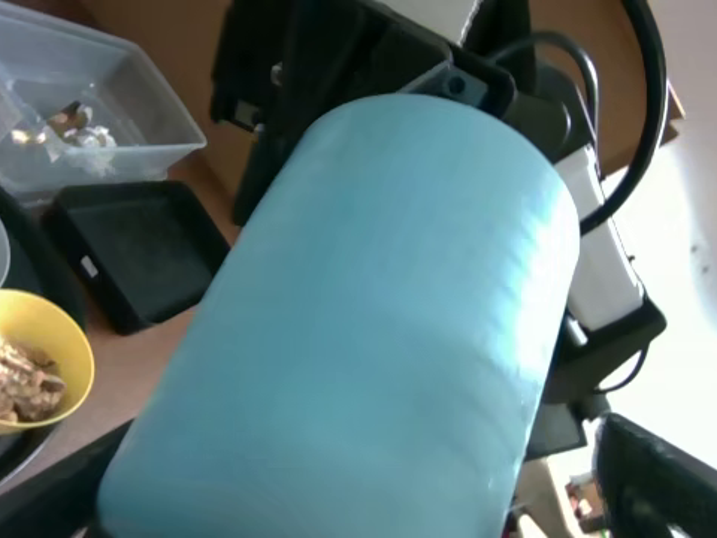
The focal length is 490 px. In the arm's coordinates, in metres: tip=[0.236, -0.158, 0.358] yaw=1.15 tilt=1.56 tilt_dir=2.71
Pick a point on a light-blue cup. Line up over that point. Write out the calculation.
Light-blue cup: at (350, 329)
Spot straight below the gripper: below the picture
Offset right in the picture: about -0.028 m
Offset up in the picture: about -0.008 m, ignoring height (the point only appears above the landing spot because of the viewpoint)
Picture right, in the arm's axes = (cos(yaw), sin(yaw)) = (cos(1.15), sin(1.15)) = (0.408, 0.913)
Picture up, in the arm's axes = (-sin(yaw), cos(yaw)) = (-0.913, 0.408)
Move = offset right * picture right + offset up * picture up = -0.028 * (0.408, 0.913) + (-0.008) * (-0.913, 0.408) = (-0.004, -0.029) m
Target = tip + move = (0.236, -0.158) + (-0.004, -0.029) = (0.232, -0.187) m
Distance to move = sqrt((-0.004)^2 + (-0.029)^2) = 0.029 m
Lined up before the move (within 0.02 m)? 0.029 >= 0.02, so no
